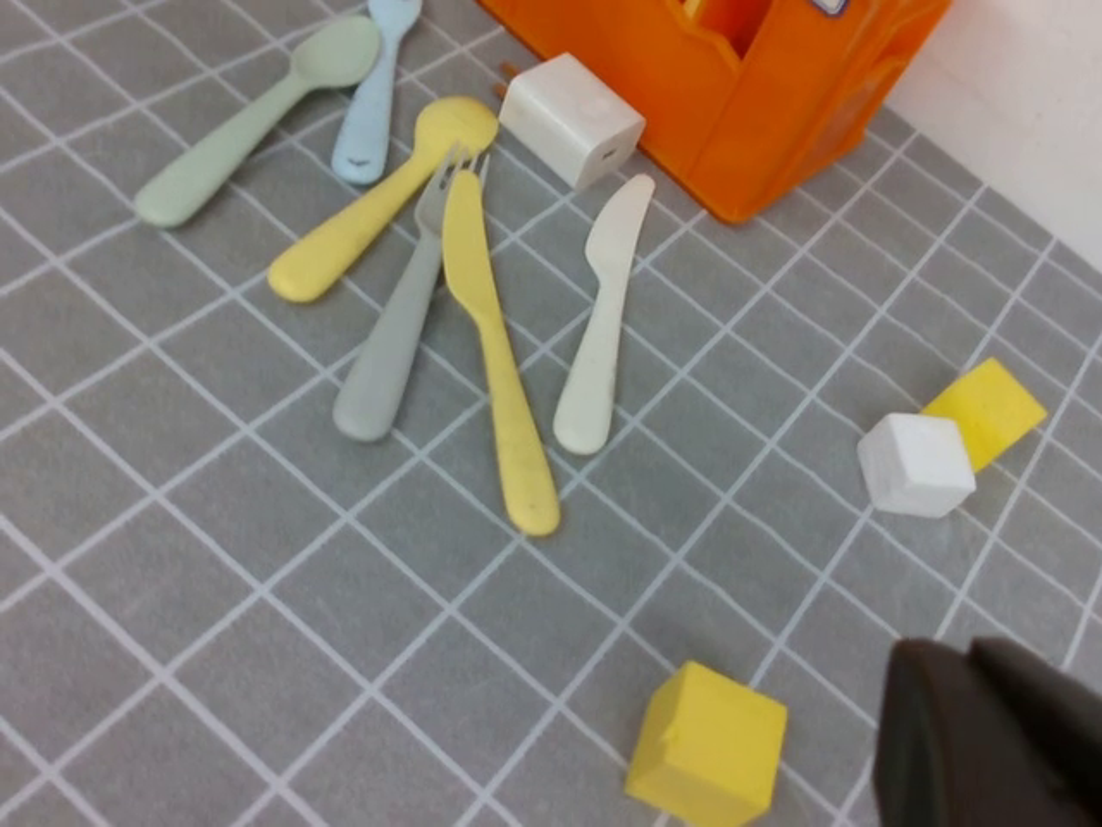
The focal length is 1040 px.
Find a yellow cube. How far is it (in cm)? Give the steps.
Pixel: (706, 752)
Edges: (641, 726), (776, 771)
Span in pixels = √((776 - 641)² + (771 - 726)²) = 142 px
Real span ≈ 4.7 cm
Distance from the camera = focal length · real span / span in pixels = 1040 · 4.7 / 142 = 34.4 cm
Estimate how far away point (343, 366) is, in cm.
40.3
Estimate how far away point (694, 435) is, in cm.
44.0
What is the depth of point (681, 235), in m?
0.508
